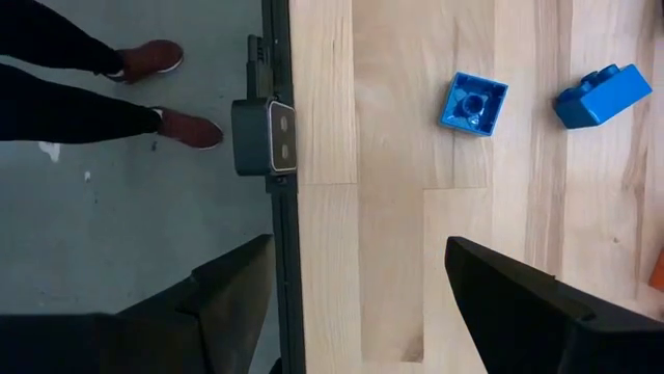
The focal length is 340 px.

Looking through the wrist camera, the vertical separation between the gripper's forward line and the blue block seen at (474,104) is 3.1cm up.
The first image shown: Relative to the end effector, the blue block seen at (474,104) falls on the right.
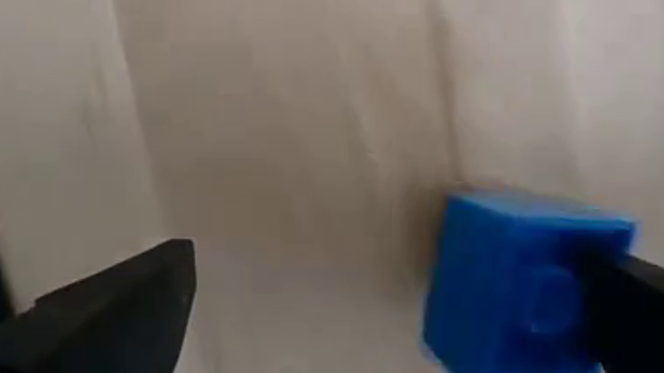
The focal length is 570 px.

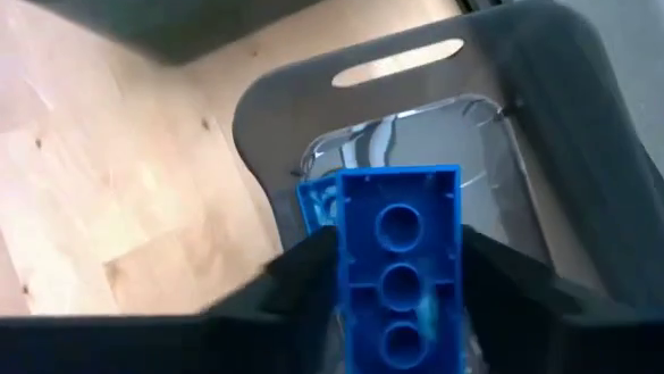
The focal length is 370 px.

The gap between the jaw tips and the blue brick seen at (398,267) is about 1.5cm.
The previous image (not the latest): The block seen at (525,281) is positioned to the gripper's right.
